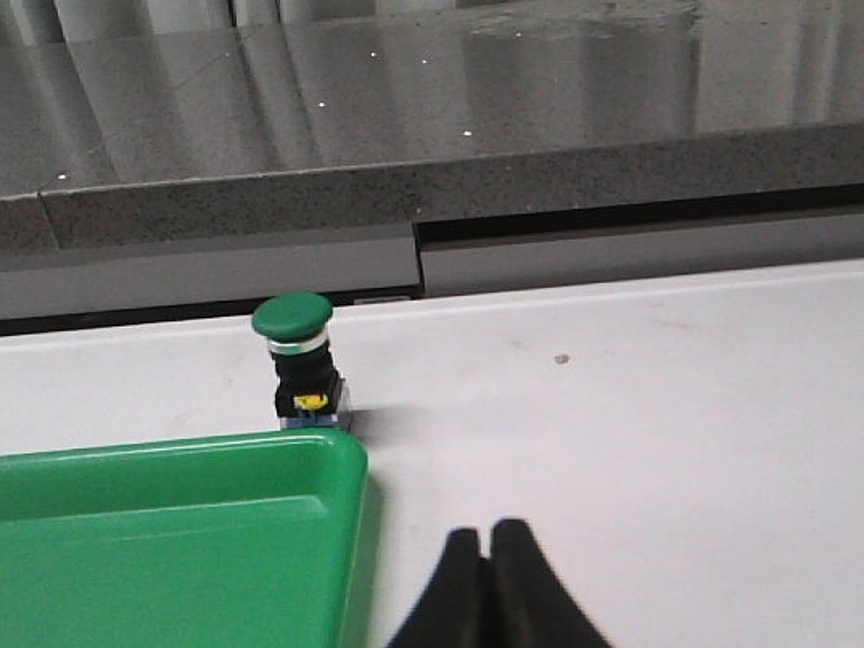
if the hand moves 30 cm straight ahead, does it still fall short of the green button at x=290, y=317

no

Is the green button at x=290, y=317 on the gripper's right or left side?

left

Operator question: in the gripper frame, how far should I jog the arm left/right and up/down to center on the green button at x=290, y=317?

left 9.5 cm / down 3.8 cm

